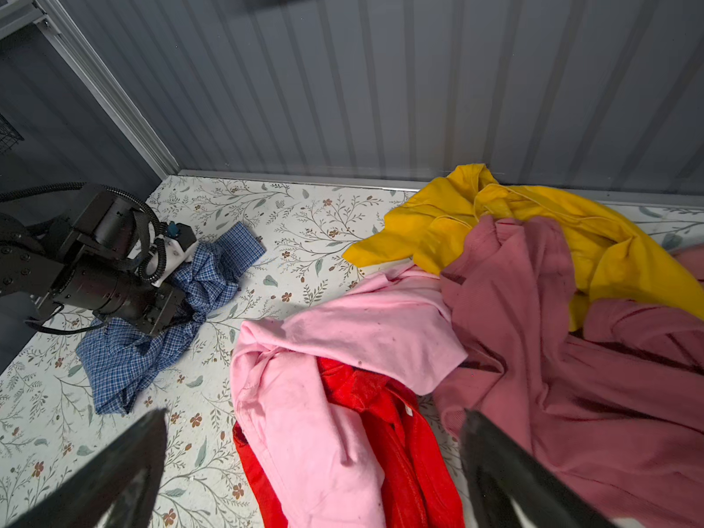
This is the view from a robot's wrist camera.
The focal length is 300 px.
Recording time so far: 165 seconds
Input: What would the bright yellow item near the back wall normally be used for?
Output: Probably wearing, as clothing
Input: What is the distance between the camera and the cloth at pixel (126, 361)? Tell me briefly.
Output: Estimated at 37.7 cm.
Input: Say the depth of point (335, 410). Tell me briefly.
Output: About 28.7 cm.
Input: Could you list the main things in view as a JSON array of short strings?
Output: ["robot arm", "blue checked fabric", "yellow fabric", "light pink fabric", "red fabric", "dusty rose fabric", "floral-patterned surface", "grey wall panels"]
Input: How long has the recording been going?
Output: 165 seconds
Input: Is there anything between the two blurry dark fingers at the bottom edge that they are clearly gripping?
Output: No, they're open and not gripping anything
